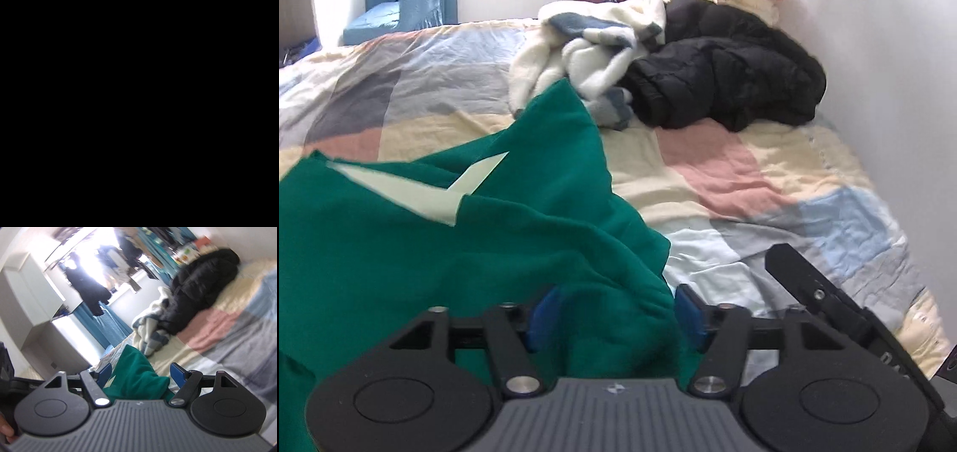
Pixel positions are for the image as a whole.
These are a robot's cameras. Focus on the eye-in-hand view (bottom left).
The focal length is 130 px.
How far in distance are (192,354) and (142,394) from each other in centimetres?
17.6

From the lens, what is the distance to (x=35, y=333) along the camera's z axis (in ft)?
4.000

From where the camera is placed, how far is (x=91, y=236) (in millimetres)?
1313

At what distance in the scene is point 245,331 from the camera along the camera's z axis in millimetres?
256

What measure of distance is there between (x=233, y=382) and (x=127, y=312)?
2.373 metres

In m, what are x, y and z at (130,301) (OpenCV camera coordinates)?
(-0.202, -0.620, 2.327)

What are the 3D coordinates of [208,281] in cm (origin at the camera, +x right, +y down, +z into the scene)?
(29.3, -23.2, 47.4)

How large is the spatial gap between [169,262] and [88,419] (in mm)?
1642

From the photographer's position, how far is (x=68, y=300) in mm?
2050

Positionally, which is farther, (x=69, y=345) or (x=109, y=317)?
(x=109, y=317)

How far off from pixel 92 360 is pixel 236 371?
181.6 centimetres

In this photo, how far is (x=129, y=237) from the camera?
1.196 metres

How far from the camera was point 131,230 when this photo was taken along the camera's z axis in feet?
3.789

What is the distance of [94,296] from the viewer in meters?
1.420

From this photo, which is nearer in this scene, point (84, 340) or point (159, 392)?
point (159, 392)

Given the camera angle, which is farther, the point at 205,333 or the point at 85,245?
the point at 85,245

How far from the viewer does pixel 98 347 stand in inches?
87.06
